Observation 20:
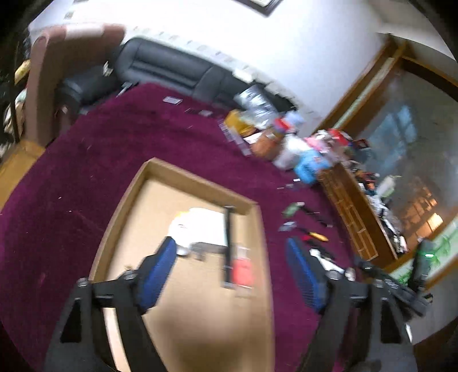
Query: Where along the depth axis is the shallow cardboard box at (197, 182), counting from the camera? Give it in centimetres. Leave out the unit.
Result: 28.3
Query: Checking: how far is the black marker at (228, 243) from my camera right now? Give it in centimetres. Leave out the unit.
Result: 26.0
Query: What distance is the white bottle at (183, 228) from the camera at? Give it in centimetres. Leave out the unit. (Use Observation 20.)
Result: 22.4
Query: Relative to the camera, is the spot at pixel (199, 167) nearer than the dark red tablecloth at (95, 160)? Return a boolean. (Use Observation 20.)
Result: false
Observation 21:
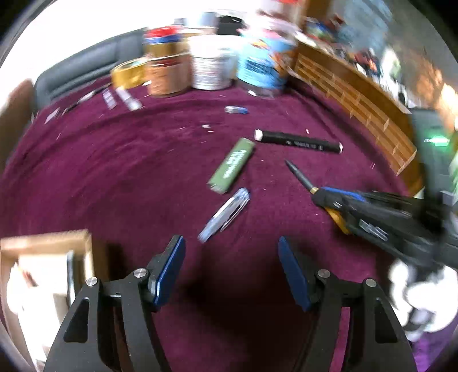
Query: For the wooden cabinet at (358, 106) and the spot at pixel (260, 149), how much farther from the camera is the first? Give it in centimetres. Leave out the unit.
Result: 41.6
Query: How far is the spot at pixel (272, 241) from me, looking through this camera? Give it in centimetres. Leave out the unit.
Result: 16.1
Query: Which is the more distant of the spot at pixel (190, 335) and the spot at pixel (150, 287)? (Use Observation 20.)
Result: spot at pixel (190, 335)
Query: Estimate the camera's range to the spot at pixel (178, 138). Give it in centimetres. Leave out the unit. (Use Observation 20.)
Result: 38.7
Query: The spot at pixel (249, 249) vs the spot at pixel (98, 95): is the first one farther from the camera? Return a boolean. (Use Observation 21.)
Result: false
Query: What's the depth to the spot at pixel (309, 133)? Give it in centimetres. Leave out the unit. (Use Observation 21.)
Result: 26.0
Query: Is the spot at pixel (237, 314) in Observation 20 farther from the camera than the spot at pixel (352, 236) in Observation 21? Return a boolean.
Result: true
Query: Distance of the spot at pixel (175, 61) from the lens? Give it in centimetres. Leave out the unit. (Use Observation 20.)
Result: 105.5
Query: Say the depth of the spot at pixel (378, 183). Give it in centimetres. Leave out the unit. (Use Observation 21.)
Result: 22.7
